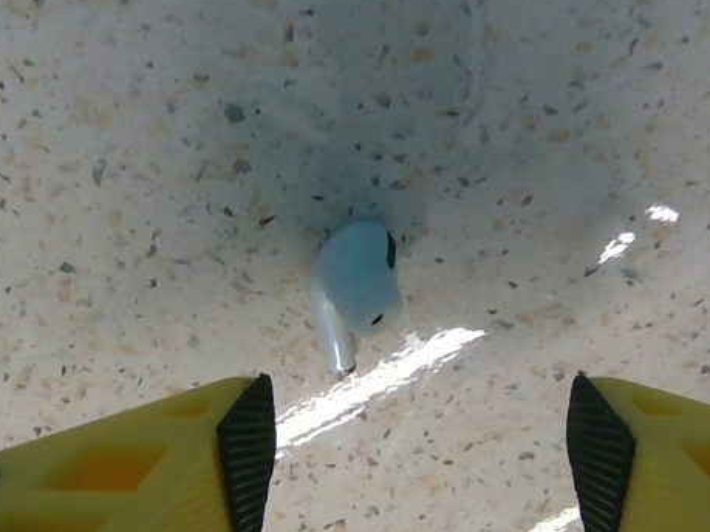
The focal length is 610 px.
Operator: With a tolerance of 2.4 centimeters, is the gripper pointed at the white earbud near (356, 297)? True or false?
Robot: True
